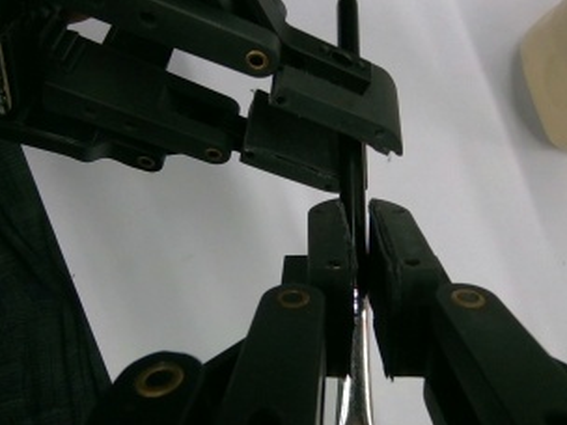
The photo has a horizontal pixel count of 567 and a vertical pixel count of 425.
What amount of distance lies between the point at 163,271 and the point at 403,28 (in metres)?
0.208

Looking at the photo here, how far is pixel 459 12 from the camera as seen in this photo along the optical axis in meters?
0.237

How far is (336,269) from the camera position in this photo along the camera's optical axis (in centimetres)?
7.3

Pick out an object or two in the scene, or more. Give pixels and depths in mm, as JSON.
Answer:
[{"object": "white bench", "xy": [530, 265], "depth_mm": 237}]

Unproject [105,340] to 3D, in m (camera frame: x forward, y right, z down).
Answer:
(0.255, -0.107, 0.077)

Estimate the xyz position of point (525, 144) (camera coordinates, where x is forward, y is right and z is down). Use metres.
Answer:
(0.236, 0.149, -0.042)

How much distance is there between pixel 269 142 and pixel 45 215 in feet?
0.652

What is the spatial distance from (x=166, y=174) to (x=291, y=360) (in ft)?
0.698

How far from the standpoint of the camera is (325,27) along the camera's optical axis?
243mm

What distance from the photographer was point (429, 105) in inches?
9.44

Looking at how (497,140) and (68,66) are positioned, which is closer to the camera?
(68,66)

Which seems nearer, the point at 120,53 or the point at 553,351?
the point at 120,53

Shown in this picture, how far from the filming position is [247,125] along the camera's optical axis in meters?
0.122

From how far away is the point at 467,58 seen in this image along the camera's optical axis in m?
0.237

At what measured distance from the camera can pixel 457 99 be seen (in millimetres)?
238

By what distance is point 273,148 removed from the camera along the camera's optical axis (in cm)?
11.8

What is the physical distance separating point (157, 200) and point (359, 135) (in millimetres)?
188

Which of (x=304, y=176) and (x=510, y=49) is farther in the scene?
(x=510, y=49)
